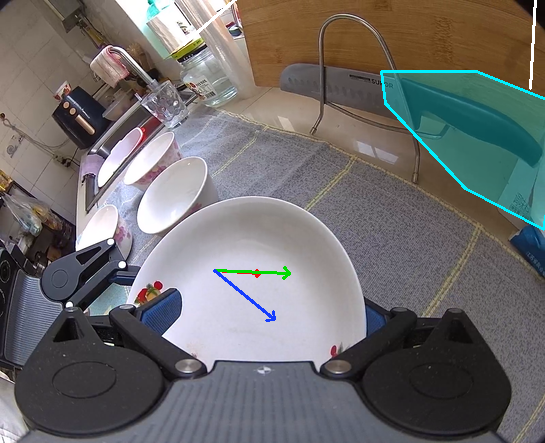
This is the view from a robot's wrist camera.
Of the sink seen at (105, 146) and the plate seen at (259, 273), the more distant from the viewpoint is the sink.
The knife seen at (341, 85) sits 0.214 m from the camera.
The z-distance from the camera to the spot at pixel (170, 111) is 0.468 m.
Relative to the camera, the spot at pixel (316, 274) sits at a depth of 0.142 m.
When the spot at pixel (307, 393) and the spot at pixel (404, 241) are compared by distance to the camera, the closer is the spot at pixel (307, 393).
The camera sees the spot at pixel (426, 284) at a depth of 0.161 m.
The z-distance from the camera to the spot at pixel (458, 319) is 0.069 m.
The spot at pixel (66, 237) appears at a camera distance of 1.513 m.
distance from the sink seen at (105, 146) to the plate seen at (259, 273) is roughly 1.121 m
